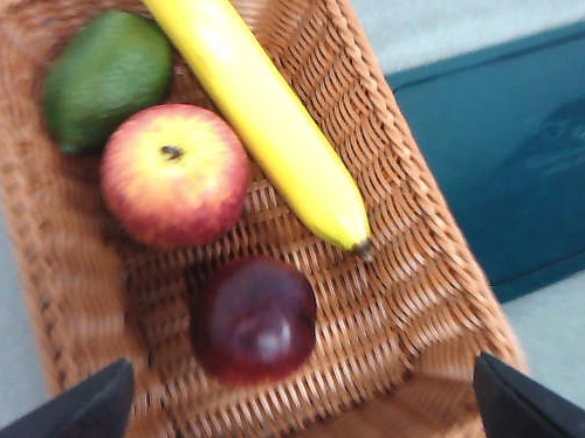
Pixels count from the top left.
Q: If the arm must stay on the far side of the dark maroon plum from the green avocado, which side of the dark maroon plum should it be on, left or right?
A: right
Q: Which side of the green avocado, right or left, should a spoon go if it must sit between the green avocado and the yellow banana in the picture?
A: right
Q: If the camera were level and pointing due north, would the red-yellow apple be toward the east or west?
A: west
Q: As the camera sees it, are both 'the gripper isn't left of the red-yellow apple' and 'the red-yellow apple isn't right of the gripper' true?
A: yes
